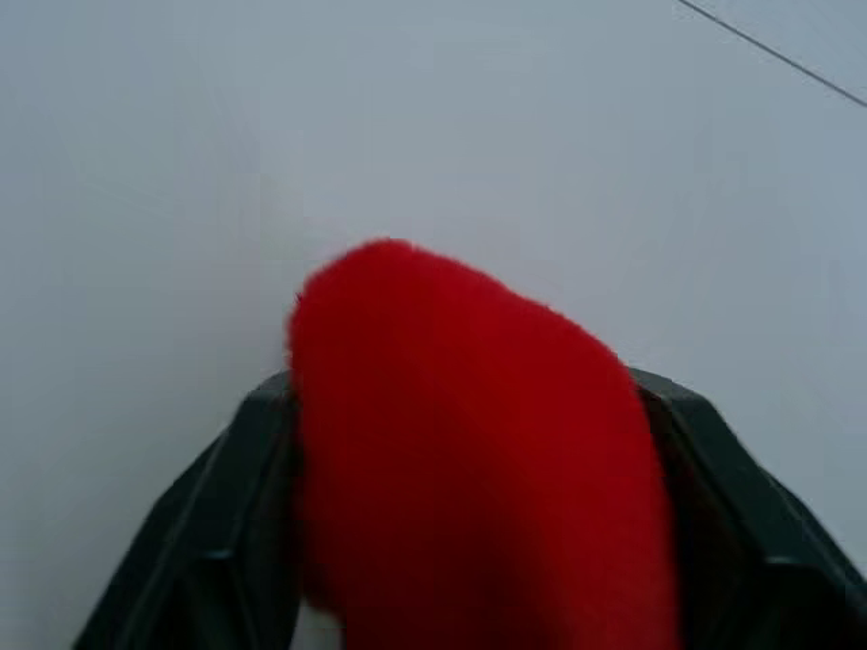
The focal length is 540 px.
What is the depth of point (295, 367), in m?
0.07
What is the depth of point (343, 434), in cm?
6.8
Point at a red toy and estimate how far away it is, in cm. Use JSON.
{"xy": [482, 504], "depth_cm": 5.9}
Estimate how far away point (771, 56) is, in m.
0.19
